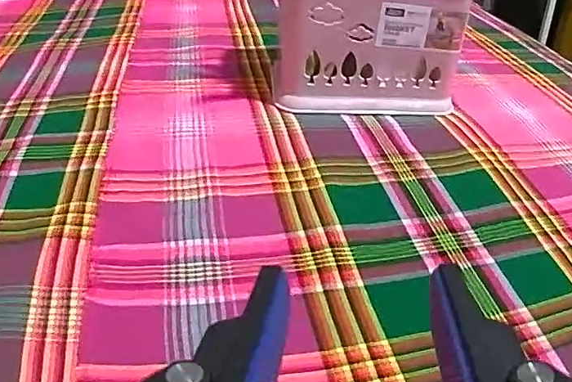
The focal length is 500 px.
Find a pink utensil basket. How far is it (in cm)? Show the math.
Location: (365, 42)
Edges: (279, 13), (466, 25)
Apparent span = sqrt((466 - 279)^2 + (25 - 13)^2) = 187 px
Actual span ≈ 14.1 cm
Depth = focal length * actual span / apparent span = 500 * 14.1 / 187 = 37.7 cm
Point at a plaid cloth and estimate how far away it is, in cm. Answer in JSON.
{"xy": [79, 179], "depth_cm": 27.4}
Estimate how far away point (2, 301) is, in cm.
18.7
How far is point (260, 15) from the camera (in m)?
0.58
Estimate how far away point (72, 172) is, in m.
0.28
